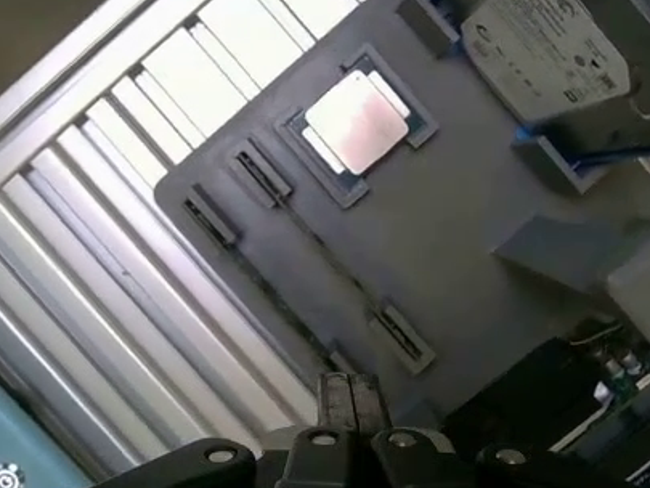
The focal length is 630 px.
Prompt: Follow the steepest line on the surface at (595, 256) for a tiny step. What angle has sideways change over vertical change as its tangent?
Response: 7 degrees.

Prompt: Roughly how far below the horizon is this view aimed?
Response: 84 degrees.

